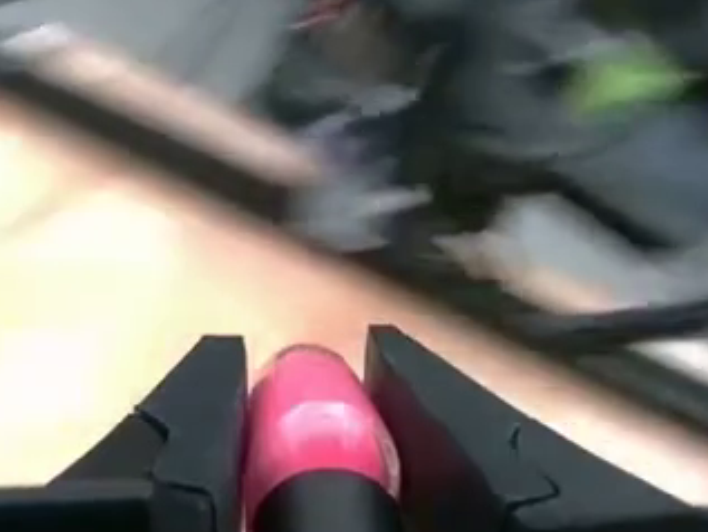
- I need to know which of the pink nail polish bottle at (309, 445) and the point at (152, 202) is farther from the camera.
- the point at (152, 202)
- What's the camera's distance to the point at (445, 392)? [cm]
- 8.4 cm
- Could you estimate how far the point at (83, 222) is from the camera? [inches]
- 17.3 in
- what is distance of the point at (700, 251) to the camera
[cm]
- 85.4 cm
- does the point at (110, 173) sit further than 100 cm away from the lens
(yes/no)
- no
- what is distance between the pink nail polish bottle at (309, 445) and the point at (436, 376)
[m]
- 0.018 m
